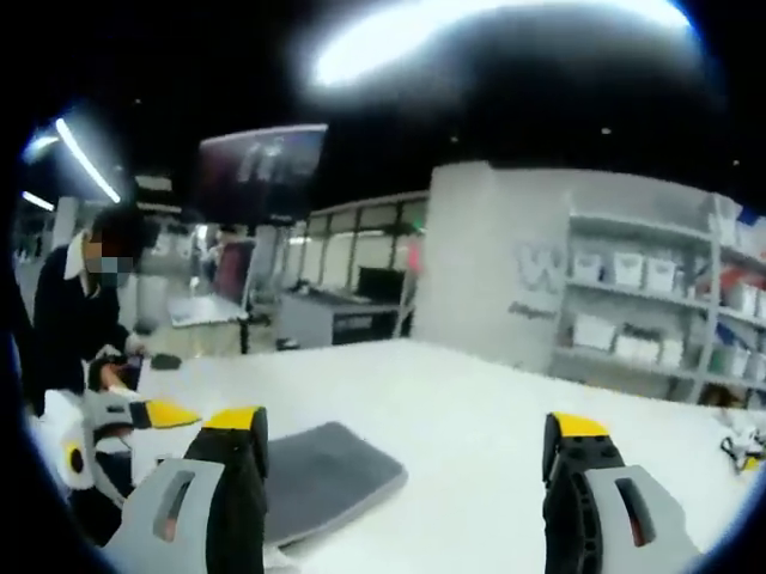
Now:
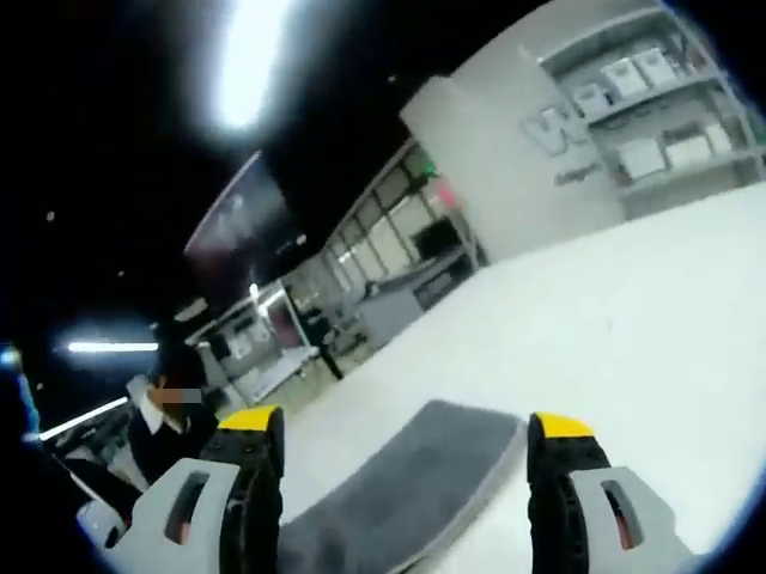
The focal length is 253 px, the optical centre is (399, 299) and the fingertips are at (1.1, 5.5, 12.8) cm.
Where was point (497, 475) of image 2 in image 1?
[375, 497]
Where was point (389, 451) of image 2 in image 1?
[290, 443]
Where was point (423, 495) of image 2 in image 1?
[319, 490]
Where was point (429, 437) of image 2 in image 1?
[332, 448]
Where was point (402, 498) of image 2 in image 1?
[300, 485]
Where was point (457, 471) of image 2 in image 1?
[350, 483]
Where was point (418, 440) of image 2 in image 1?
[321, 447]
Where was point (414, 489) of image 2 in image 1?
[312, 482]
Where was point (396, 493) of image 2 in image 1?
[295, 479]
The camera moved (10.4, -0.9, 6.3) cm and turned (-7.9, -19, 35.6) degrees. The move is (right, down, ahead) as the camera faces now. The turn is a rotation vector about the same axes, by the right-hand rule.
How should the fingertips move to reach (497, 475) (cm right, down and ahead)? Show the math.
In image 1: (375, 497)
Lens distortion: too large to triangulate
Depth by eye ≈ 19.1 cm
Right of the camera ≈ 9.6 cm
Down from the camera ≈ 17.3 cm
Offset = (right, down, depth) − fingertips = (9.6, 17.3, 19.1) − (1.1, 5.5, 12.8) = (8.5, 11.8, 6.3) cm
Between the fingers? no
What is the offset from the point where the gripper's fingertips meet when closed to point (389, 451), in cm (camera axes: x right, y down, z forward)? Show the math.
In image 1: (290, 443)
Lens distortion: significant, but it mostly cancels in the depth
With the camera's turn undone = (290, 443) rotated by (7.9, 19, -35.6) degrees = (461, 407)
Parallax in x = 461 − 389 = 72 px
Pixels from centre = 461 − 399 = 62 px
Depth = (focal length × move right − pixels from centre × move ahead) / parallax = (253 × 10.4 − 62 × 6.3) / 72 = (2631.2 − 390.6) / 72 = 2240.6 / 72 = 31.1 cm
Right of the camera ≈ -1.4 cm
Down from the camera ≈ 21.5 cm
Offset = (right, down, depth) − fingertips = (-1.4, 21.5, 31.1) − (1.1, 5.5, 12.8) = (-2.5, 16.0, 18.3) cm
Between the fingers? no
